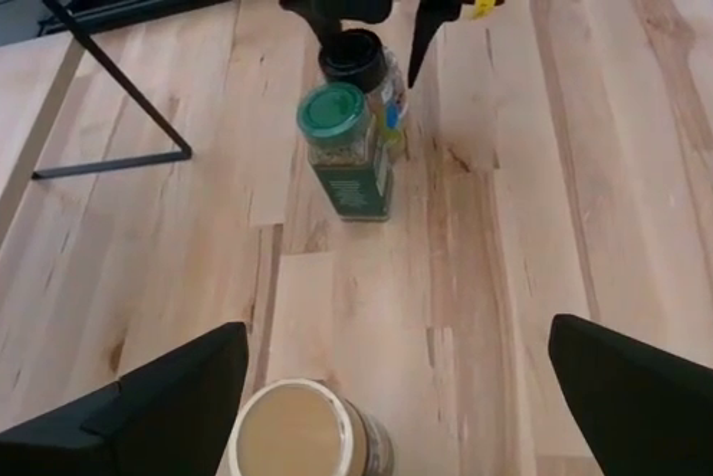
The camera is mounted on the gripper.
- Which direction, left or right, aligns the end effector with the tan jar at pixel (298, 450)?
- Left.
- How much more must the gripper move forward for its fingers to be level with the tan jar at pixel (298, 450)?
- 65 mm.
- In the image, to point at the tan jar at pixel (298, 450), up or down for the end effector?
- Down.
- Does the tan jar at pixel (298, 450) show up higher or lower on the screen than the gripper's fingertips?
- Lower.
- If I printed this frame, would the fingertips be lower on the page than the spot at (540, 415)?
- No.
